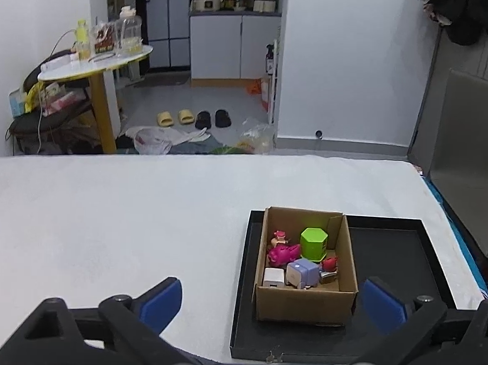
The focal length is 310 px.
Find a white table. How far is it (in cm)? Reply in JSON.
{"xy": [111, 221], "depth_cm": 67.5}
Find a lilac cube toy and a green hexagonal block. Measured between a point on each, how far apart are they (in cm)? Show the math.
Lilac cube toy: at (303, 273), depth ~ 52.4 cm
Green hexagonal block: at (313, 242), depth ~ 57.3 cm
Offset in the image plane ~ 5.4 cm
Depth offset = 57.3 - 52.4 = 4.9 cm
Total distance = sqrt(offset in the image plane**2 + depth offset**2) = sqrt(5.4**2 + 4.9**2) = 7.3 cm
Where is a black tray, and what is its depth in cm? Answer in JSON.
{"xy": [393, 259], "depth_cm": 63.3}
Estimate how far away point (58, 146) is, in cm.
136.1
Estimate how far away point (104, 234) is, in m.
0.640
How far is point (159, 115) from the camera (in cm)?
210.0
